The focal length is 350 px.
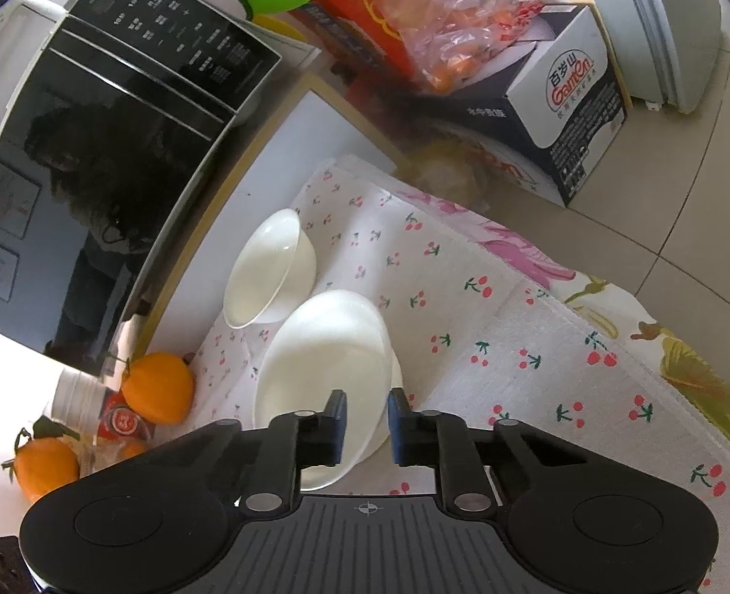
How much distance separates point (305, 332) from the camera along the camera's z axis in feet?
0.681

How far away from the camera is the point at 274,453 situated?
0.071m

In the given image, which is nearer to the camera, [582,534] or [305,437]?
[582,534]

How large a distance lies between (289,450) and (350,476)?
14.5 centimetres

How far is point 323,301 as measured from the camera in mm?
198

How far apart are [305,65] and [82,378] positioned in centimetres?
50.9

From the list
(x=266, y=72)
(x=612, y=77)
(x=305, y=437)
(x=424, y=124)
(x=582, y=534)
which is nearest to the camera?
(x=582, y=534)

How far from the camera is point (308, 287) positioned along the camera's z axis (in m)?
0.296

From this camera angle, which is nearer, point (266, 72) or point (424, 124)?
point (266, 72)

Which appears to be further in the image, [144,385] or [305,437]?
[144,385]

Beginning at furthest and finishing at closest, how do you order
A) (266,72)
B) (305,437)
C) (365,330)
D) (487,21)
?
1. (487,21)
2. (266,72)
3. (365,330)
4. (305,437)

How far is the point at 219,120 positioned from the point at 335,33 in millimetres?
299

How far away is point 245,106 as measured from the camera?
12.67 inches

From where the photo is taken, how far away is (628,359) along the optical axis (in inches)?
4.69

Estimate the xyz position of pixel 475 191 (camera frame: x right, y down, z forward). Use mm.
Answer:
(195, -188, 593)

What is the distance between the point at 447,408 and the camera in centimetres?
17.4

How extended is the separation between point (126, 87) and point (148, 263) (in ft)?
0.647

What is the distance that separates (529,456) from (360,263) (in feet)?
0.724

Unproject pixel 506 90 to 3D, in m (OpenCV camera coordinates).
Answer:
(0.168, -0.248, 0.352)

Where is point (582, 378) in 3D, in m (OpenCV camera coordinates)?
(0.094, 0.035, 0.131)

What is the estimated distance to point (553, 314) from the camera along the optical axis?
15.2 cm

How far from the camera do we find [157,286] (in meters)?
0.423

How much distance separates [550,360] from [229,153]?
0.417 metres
